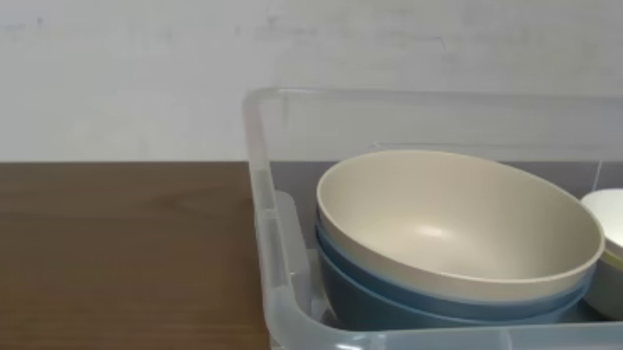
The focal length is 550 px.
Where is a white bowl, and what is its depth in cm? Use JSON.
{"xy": [450, 221], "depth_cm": 39.4}
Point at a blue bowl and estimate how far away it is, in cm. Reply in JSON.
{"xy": [484, 312], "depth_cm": 27.0}
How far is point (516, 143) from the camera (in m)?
0.435
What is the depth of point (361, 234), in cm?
37.3
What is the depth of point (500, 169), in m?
0.379
